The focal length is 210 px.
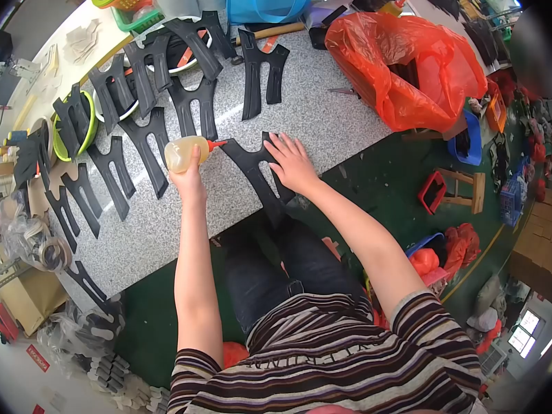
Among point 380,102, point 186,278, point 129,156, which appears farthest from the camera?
point 129,156

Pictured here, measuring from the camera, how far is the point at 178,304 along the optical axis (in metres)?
0.33

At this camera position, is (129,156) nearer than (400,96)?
No

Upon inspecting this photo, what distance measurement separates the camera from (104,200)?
1.619ft

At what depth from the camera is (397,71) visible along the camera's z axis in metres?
0.46

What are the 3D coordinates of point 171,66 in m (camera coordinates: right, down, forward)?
(-0.276, -0.382, 0.426)

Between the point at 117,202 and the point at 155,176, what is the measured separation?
6.33 inches

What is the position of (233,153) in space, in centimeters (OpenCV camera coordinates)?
(-10.8, -13.8, 52.4)

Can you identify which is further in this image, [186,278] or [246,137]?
[246,137]

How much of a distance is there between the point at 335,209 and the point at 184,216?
0.31 meters

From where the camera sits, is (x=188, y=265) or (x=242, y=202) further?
(x=242, y=202)

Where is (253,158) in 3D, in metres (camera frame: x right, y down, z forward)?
(-0.057, -0.125, 0.531)

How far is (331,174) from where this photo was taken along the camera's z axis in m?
1.34

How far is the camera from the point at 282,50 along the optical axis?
18.53 inches

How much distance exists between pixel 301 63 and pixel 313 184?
13.91 inches

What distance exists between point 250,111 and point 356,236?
1.275ft

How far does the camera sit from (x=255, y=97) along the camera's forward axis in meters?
0.49

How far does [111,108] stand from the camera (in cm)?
38.9

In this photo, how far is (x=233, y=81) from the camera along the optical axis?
1.585 feet

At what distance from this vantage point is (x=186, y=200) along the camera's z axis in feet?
1.32

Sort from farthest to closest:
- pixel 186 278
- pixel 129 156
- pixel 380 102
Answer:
pixel 129 156 > pixel 380 102 > pixel 186 278

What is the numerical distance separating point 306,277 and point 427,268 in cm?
133.3

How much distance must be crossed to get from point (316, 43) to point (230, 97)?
0.30m
